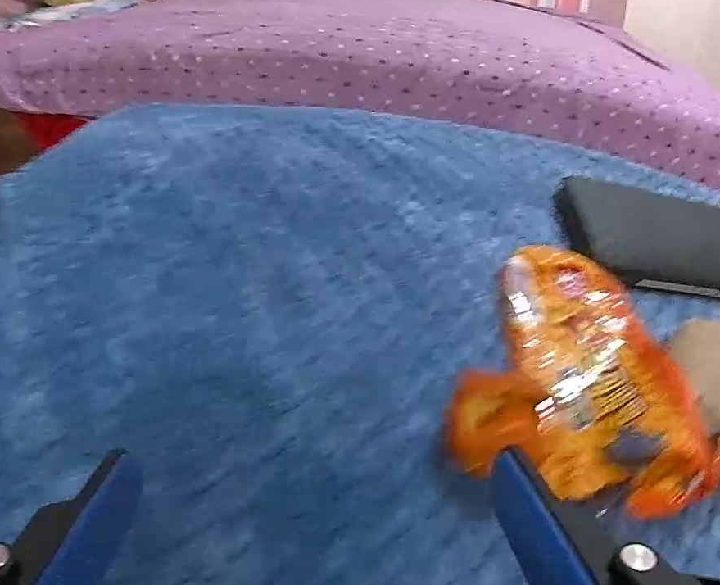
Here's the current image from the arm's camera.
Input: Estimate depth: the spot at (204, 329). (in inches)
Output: 7.4
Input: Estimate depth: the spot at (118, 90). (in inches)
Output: 34.8
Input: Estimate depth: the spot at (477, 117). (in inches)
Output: 32.7
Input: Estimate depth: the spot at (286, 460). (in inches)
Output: 5.9
